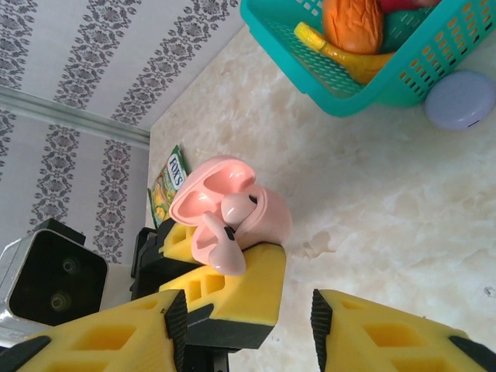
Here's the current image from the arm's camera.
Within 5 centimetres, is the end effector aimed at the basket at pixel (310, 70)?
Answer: no
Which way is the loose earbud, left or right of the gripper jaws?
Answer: left
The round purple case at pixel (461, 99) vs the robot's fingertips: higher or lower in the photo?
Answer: higher
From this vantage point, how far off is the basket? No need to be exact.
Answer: ~27 centimetres
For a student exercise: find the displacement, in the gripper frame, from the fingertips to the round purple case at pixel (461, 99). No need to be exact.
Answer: 17 centimetres right, 3 centimetres up and 18 centimetres forward
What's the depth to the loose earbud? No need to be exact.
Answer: ~12 centimetres
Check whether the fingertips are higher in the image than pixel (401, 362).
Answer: yes
